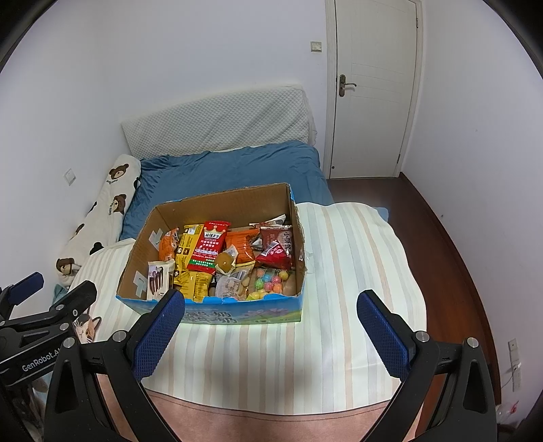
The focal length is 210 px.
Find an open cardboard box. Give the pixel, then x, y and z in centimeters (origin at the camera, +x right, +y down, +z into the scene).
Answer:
[143, 238], at (-28.6, 1.8, 40.9)

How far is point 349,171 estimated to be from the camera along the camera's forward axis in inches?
75.23

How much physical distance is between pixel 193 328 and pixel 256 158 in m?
1.24

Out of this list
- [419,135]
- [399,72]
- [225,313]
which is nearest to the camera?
[225,313]

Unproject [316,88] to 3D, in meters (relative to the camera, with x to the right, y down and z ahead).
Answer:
(0.354, -1.086, 1.313)

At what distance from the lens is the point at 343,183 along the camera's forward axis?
1.87 metres

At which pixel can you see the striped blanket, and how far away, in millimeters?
(356, 258), 382 millimeters

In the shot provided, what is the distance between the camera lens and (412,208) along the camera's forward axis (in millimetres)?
1602

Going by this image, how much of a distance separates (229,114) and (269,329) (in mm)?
1501

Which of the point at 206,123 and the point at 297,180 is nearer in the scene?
the point at 297,180

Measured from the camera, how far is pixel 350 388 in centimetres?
23.8

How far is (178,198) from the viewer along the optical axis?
3.811ft

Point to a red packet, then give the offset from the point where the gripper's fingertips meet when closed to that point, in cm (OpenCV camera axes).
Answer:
(210, 247), offset (-12.6, -0.2, 29.6)

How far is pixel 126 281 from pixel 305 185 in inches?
37.89

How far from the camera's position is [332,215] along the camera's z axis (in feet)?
1.55

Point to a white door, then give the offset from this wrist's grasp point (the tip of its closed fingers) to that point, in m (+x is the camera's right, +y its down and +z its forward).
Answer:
[370, 88], offset (0.816, -1.194, 1.153)

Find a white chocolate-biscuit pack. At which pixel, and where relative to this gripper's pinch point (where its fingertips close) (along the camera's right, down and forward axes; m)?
(158,277), offset (-0.230, 0.059, 0.248)

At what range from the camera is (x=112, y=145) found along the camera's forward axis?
1.20 m

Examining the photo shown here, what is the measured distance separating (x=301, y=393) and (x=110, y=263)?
541 millimetres

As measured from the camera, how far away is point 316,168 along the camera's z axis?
1.22 m

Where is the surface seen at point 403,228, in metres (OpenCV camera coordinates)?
(1.082, -0.016, 1.470)
